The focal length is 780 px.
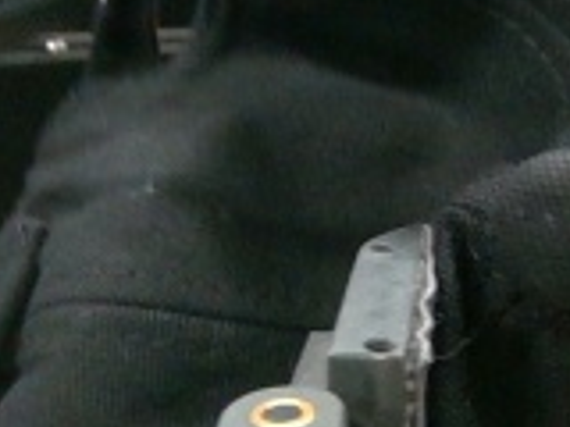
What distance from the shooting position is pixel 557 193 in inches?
3.63

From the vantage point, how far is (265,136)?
0.160 meters

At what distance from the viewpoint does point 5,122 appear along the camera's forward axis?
3.387ft

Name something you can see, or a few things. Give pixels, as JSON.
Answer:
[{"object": "cap", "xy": [418, 30]}]

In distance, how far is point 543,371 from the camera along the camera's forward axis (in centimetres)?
10.3

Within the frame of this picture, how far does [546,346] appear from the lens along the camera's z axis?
0.335 ft
